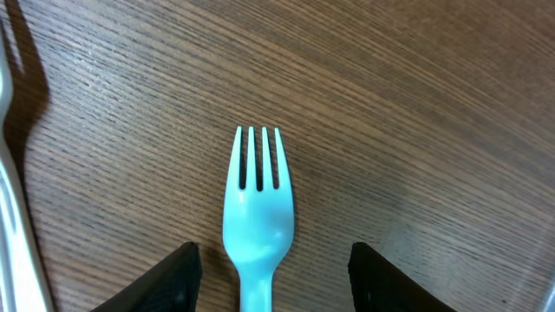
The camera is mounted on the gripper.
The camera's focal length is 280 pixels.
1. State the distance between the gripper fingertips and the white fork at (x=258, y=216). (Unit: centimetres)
1.7 centimetres, roughly.
